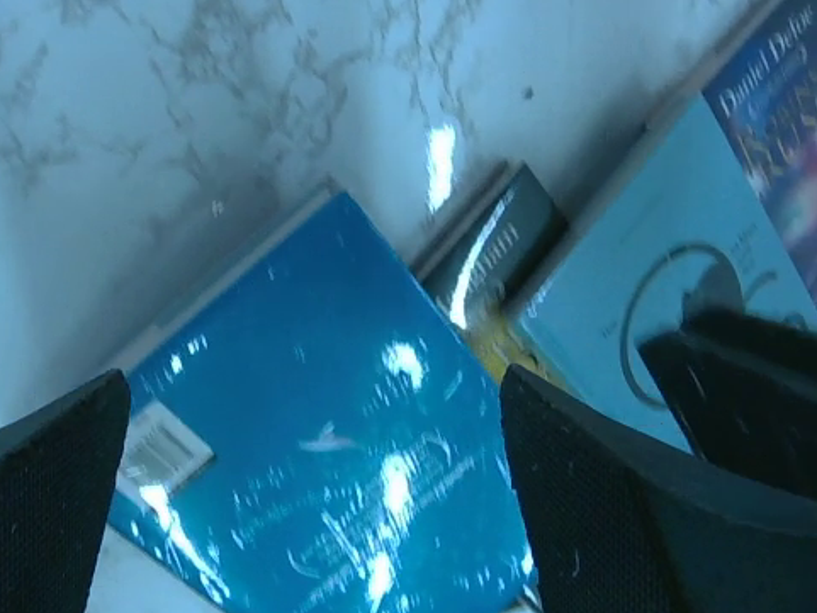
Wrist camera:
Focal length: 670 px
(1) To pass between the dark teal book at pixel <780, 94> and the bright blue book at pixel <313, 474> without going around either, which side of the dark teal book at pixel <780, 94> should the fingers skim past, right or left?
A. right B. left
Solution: B
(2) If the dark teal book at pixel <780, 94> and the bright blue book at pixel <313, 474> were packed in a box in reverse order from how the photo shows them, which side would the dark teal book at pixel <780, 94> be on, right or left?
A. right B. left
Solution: B
